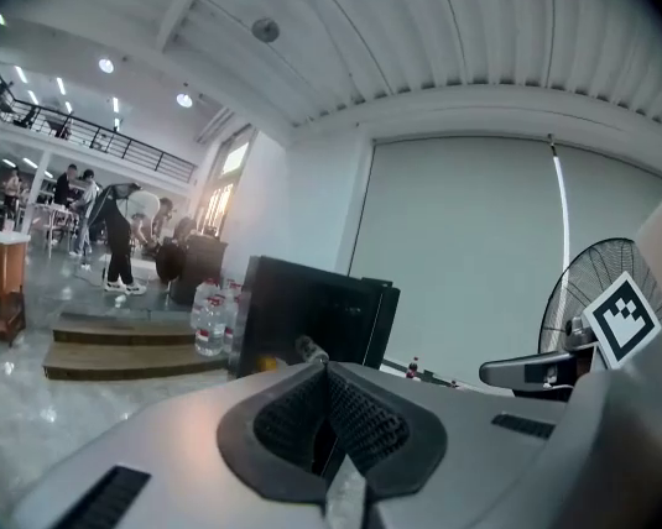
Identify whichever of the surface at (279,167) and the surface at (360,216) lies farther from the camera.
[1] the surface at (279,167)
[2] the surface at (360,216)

1

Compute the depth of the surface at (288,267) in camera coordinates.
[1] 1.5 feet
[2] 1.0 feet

1

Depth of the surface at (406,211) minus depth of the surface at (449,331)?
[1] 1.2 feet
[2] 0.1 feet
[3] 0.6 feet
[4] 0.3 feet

1

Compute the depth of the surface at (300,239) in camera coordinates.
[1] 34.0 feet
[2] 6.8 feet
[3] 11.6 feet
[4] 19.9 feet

2

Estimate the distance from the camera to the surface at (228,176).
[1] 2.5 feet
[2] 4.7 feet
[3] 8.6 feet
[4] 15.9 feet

4

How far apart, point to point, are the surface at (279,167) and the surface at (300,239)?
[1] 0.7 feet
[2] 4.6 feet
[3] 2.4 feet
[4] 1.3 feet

2

